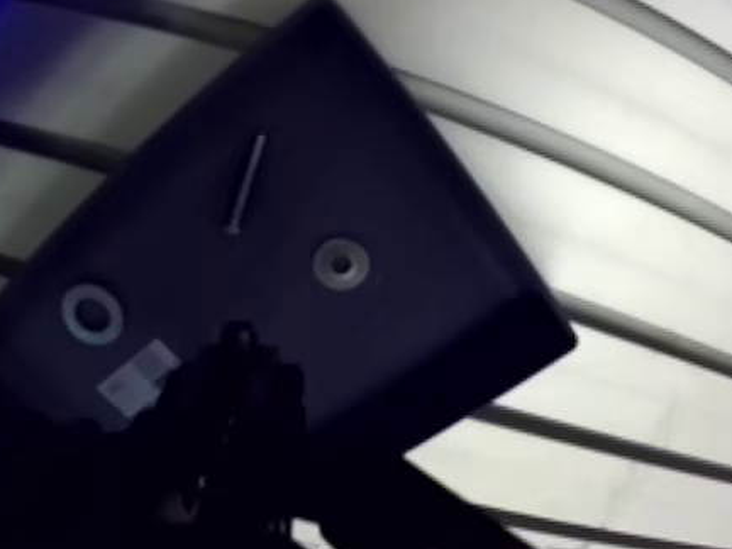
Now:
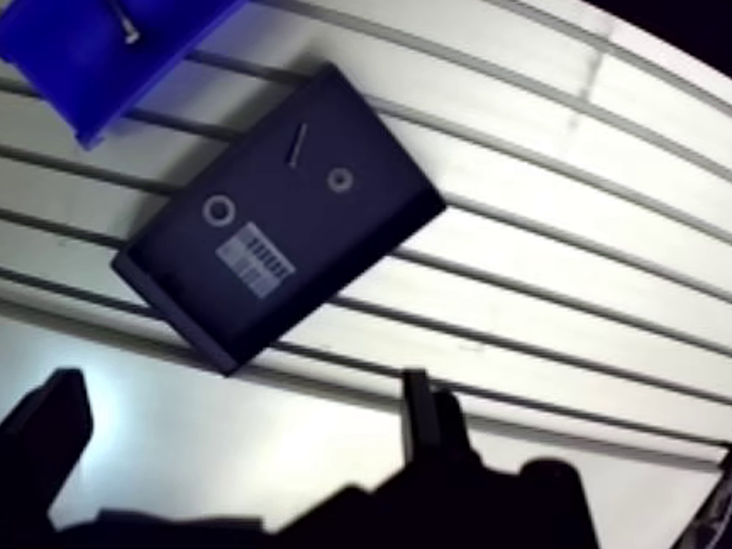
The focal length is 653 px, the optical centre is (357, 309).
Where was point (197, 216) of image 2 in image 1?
[54, 322]
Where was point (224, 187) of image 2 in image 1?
[99, 269]
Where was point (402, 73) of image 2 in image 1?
[486, 26]
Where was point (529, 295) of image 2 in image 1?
[678, 469]
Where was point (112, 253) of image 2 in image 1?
out of view
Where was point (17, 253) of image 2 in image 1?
out of view
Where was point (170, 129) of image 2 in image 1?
[2, 148]
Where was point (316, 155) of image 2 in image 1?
[288, 207]
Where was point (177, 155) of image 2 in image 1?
[17, 199]
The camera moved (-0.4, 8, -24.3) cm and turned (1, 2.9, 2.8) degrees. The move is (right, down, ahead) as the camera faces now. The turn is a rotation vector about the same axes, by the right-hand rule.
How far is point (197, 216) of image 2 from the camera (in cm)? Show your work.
Same point in image 1: (54, 322)
Lens distortion: too large to triangulate
Depth by eye ≈ 45.3 cm
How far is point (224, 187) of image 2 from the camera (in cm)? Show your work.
Same point in image 1: (99, 269)
Lens distortion: too large to triangulate
Depth by eye ≈ 44.5 cm
